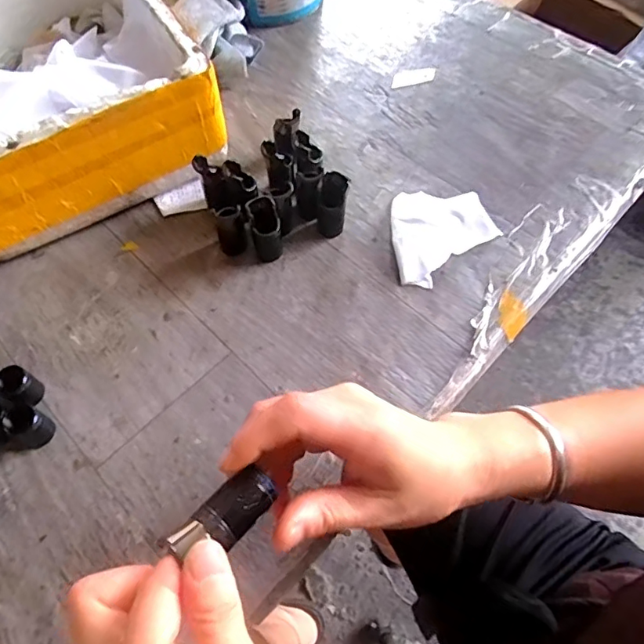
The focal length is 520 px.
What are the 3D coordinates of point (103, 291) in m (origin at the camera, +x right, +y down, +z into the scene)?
(-0.177, -0.024, 0.405)

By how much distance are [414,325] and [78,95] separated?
327 mm

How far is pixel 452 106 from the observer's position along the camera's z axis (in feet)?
1.652

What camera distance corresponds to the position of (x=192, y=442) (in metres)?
0.348

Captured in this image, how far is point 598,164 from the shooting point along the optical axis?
18.39 inches

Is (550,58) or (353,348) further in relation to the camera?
(550,58)

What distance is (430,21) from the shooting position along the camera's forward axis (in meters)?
0.564

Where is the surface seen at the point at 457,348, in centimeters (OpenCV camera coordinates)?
(9.7, 1.9, 38.3)

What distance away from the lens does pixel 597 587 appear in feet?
1.364

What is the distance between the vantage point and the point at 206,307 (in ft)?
1.302

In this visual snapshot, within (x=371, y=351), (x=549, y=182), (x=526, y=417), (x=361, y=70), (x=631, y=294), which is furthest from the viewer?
(x=631, y=294)

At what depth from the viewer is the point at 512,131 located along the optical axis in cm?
48.9

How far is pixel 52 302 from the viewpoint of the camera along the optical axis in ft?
1.305

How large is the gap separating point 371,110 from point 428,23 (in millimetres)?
149

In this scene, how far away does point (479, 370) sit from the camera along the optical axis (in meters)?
0.380

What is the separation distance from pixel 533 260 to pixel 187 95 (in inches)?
11.70

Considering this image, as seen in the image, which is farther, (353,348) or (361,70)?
(361,70)

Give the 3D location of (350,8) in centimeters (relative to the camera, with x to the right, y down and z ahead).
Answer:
(4.1, -45.7, 74.1)

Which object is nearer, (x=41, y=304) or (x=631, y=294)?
(x=41, y=304)

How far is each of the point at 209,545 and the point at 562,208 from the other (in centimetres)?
38.5

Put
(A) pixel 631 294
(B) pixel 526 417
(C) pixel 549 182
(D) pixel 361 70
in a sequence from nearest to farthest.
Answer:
(B) pixel 526 417
(C) pixel 549 182
(D) pixel 361 70
(A) pixel 631 294

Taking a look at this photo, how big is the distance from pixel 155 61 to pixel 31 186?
156mm

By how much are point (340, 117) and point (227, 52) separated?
13.2cm
